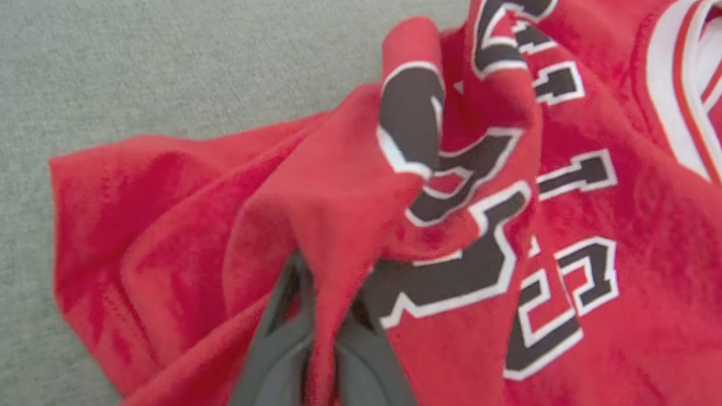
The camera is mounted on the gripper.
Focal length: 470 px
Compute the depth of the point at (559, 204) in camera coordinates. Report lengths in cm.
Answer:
16.5
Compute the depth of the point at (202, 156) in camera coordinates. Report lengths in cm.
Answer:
14.8
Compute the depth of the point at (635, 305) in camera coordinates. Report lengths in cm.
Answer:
16.4
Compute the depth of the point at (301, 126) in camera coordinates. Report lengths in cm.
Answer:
17.9
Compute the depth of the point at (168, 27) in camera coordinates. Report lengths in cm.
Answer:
19.9
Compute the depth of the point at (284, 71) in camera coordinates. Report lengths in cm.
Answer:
20.1
